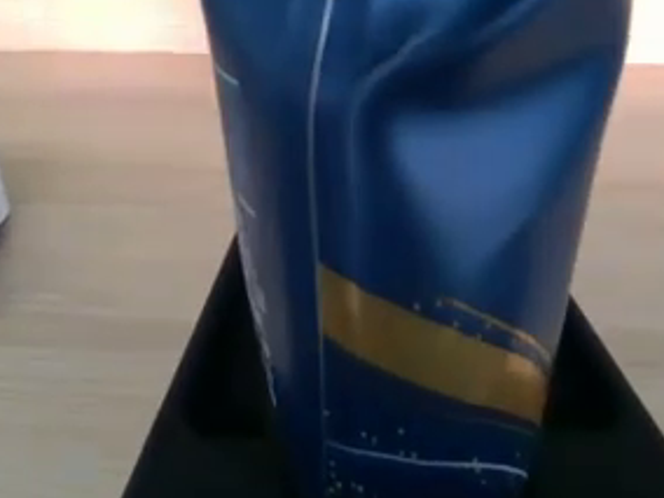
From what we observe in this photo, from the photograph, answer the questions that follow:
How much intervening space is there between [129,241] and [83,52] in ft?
1.06

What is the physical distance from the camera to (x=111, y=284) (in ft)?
1.21

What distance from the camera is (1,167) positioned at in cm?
47.8

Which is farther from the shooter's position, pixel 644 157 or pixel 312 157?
pixel 644 157

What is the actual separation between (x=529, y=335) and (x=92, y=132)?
0.50m

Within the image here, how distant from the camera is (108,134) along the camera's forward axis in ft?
1.69

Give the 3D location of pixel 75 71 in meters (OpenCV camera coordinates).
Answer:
(-0.208, -0.145, 0.622)

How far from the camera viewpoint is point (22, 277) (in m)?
0.37

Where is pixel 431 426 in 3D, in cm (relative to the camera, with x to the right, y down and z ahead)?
(0.9, 1.5, 6.7)

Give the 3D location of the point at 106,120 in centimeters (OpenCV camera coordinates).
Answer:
(-15.9, -9.1, 53.9)

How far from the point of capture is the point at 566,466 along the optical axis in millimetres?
76

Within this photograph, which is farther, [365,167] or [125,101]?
[125,101]

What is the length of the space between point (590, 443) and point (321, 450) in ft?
0.09

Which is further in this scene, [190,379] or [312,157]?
[190,379]

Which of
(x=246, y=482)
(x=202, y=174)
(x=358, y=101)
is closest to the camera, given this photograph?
(x=358, y=101)

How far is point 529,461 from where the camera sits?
7.3 cm

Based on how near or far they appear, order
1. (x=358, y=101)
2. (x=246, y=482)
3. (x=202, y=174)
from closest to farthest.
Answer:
(x=358, y=101)
(x=246, y=482)
(x=202, y=174)

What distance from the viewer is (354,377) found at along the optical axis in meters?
0.07

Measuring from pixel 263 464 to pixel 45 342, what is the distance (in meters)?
0.28

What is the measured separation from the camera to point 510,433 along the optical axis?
6.9cm

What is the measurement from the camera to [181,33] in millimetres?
656

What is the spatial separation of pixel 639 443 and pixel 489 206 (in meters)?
0.04
